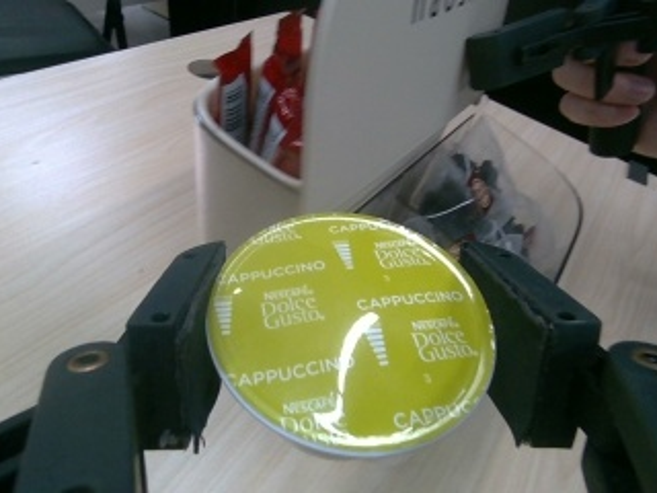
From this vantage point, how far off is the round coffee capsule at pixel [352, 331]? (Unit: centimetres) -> 8.0 centimetres
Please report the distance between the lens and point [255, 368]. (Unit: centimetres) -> 7.4 centimetres
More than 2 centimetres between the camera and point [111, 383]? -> yes
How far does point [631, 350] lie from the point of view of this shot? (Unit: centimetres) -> 7.0 centimetres
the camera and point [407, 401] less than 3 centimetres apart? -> no
